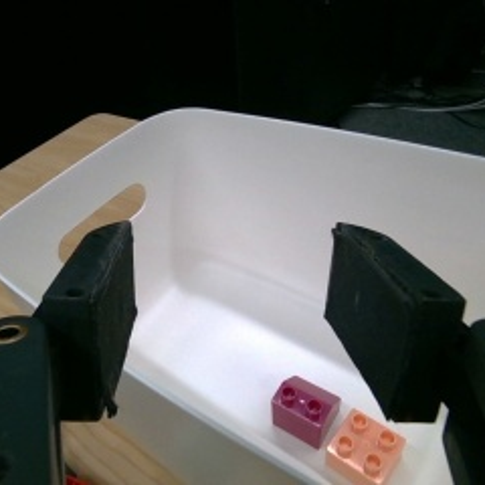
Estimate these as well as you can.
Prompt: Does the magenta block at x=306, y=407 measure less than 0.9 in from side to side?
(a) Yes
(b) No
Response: b

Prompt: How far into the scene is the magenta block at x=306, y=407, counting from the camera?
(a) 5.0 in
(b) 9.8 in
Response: b

